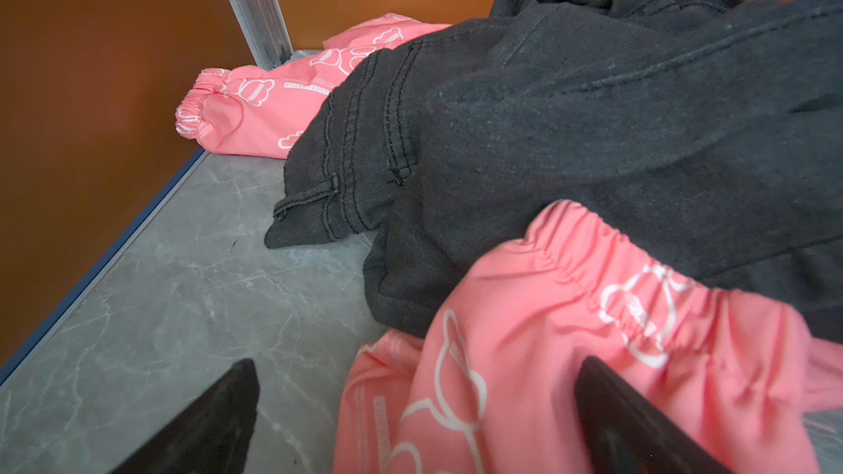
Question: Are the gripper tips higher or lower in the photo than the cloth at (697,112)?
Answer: lower

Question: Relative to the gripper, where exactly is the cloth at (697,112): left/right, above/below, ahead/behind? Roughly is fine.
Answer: right: 4 inches / up: 2 inches / forward: 2 inches

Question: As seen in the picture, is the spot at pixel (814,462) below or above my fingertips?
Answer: below

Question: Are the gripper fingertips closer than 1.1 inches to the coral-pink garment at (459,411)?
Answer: yes

